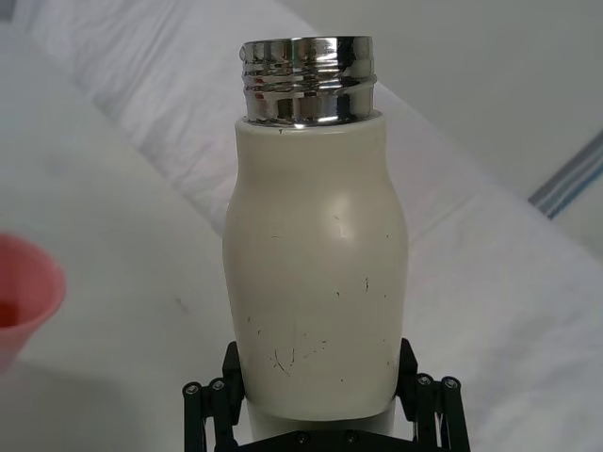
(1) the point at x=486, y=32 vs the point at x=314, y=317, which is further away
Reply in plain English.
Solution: Of the point at x=486, y=32 and the point at x=314, y=317, the more remote from the camera is the point at x=486, y=32.
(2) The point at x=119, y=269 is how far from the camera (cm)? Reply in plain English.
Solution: The distance between the lens and the point at x=119, y=269 is 35.7 centimetres.
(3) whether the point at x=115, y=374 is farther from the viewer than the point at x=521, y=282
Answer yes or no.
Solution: no
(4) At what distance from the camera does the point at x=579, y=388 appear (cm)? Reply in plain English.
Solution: The point at x=579, y=388 lies at roughly 45.8 centimetres from the camera.
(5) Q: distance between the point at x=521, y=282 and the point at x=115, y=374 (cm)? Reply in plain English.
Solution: Taking depth into account, the point at x=521, y=282 and the point at x=115, y=374 are 46.2 centimetres apart.
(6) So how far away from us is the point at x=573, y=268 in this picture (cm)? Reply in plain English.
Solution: Judging by eye, the point at x=573, y=268 is 44.9 centimetres from the camera.
